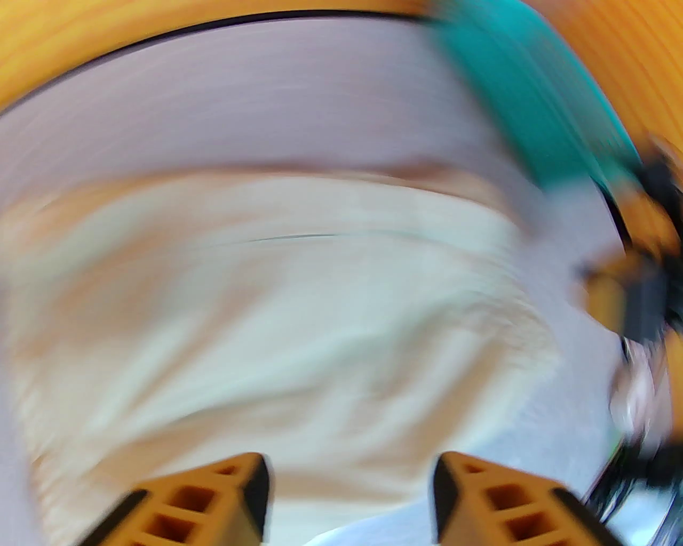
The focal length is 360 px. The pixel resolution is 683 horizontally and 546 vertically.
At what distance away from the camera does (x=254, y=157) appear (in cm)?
26.6

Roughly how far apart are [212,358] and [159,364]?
1.48 inches

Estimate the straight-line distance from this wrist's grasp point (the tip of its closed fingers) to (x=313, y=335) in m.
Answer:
0.163

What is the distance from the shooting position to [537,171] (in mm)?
364

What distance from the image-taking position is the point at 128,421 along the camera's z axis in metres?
0.194

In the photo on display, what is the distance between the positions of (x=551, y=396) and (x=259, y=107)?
415 mm

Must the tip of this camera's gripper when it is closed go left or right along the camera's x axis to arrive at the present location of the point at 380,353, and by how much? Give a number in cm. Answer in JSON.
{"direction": "right", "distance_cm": 3.5}

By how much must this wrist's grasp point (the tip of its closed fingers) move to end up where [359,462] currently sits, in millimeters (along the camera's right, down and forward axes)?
(19, 89, 152)

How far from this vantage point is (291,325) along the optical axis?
9.85 inches

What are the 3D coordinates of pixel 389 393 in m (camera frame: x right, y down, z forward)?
(0.037, 0.084, 0.265)

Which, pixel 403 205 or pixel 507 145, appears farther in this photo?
pixel 507 145

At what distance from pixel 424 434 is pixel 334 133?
26.6cm

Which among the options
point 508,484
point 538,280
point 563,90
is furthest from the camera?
point 563,90

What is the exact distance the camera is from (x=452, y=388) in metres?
0.277

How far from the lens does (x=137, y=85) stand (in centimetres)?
23.9

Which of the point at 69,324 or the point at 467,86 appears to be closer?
the point at 69,324

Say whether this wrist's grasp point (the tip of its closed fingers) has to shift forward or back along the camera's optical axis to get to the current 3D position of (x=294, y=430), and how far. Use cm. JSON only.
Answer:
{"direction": "forward", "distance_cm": 14.3}

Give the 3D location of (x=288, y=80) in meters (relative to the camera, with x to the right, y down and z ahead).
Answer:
(-0.049, -0.192, 0.293)

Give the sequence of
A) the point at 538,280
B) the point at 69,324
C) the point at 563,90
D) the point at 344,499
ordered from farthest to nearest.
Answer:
the point at 563,90 > the point at 538,280 > the point at 344,499 > the point at 69,324

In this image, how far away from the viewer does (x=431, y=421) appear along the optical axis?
26.5 centimetres

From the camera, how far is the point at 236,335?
0.773 feet

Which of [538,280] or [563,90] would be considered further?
[563,90]

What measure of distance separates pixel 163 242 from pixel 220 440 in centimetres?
14.3

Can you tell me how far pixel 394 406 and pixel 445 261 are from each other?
0.423 feet

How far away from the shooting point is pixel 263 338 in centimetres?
24.2

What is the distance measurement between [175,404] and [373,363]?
14.8 cm

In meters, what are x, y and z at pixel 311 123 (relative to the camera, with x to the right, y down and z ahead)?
(-0.026, -0.141, 0.291)
